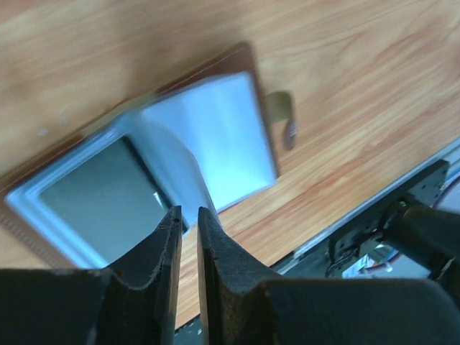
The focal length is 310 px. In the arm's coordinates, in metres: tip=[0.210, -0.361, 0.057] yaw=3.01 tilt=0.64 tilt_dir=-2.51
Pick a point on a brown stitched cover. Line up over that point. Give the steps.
Brown stitched cover: pixel (233, 62)
Spot straight below the gripper: (160, 182)
Offset right in the picture ≈ 0.054 m
Offset up in the picture ≈ 0.061 m
Picture right, in the arm's axes = (cos(yaw), sin(yaw)) = (cos(3.01), sin(3.01)) = (-0.991, 0.131)
Picture up, in the arm's axes = (-sin(yaw), cos(yaw)) = (-0.131, -0.991)
Move = offset right × picture right + offset up × picture up = 0.054 × (-0.991, 0.131) + 0.061 × (-0.131, -0.991) = (-0.062, -0.053) m
Target = tip + move = (0.210, -0.361) + (-0.062, -0.053) = (0.148, -0.414) m
Distance to move = √((-0.062)² + (-0.053)²) = 0.082 m
Lined up to begin with (within 0.02 m)? 0.082 ≥ 0.02, so no
